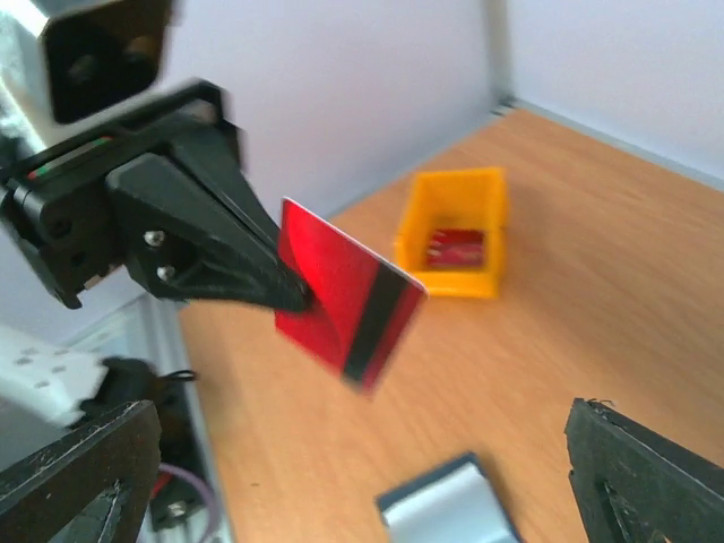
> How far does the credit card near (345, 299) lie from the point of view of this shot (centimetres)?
14.9 cm
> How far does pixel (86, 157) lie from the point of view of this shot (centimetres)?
15.5 cm
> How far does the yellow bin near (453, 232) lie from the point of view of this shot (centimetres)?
63.9 cm
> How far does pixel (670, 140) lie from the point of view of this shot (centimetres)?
61.4 cm
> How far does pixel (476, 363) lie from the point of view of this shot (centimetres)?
50.1 cm
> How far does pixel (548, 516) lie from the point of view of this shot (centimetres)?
38.4 cm
